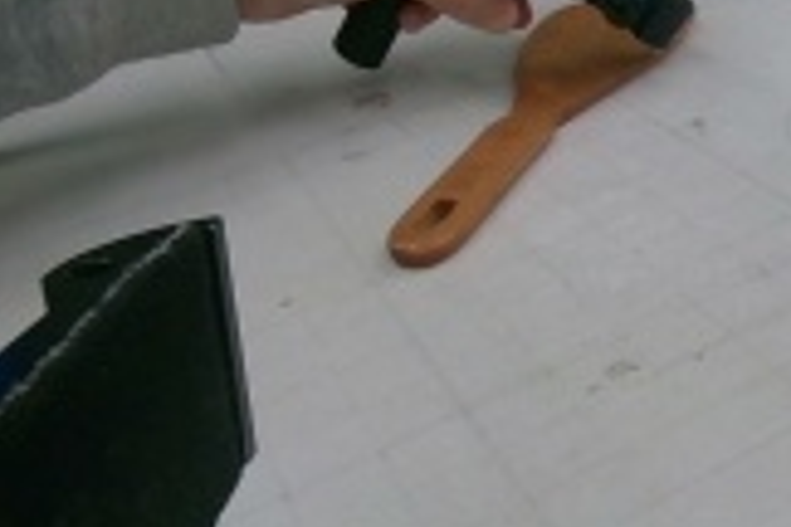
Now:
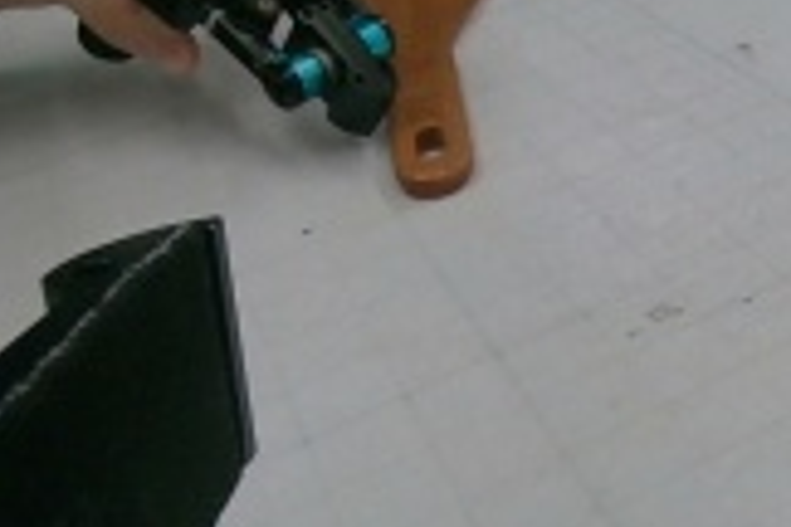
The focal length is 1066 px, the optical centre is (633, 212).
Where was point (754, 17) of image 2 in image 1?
[707, 94]
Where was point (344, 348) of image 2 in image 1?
[322, 410]
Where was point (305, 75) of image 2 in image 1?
moved
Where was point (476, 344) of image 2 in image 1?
[446, 402]
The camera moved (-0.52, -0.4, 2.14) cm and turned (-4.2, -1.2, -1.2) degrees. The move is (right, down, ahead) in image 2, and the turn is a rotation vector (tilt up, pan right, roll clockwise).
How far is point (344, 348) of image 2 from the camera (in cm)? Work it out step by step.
In image 1: (322, 410)
Lens distortion: small
With the camera's turn undone = (322, 410) rotated by (4.2, 1.2, 1.2) degrees = (346, 323)
Disparity in y = 323 − 348 = -25 px
Pixels from centre = 323 − 212 = 111 px
Depth = (focal length × move down − pixels from centre × move ahead) / disparity = (1066 × (-0.4) − 111 × 2.14) / (-25) = (-426.4 − 237.54) / (-25) = -663.94 / (-25) = 26.6 cm
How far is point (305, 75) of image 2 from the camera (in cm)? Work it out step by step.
In image 1: it moved, so can't triangulate
Estimated depth ≈ 32.8 cm
